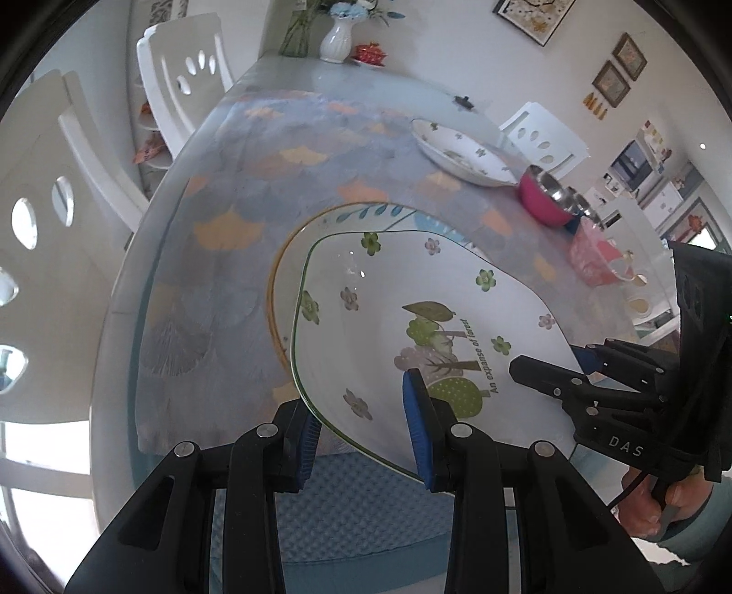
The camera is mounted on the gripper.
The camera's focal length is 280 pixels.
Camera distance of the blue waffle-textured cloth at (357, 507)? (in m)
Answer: 0.139
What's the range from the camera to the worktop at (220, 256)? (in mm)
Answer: 194
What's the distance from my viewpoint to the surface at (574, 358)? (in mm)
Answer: 155
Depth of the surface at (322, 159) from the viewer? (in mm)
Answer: 294
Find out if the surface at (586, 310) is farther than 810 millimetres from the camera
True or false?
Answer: False.
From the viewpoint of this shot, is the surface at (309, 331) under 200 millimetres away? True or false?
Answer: True.
